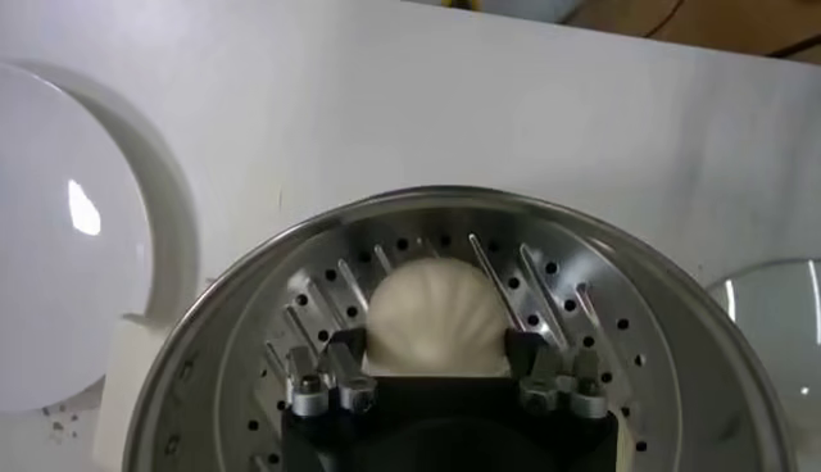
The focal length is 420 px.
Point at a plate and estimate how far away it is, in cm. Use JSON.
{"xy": [75, 241], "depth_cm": 39.4}
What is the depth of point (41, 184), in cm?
38.8
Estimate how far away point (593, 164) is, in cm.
37.7
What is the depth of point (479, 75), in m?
0.37
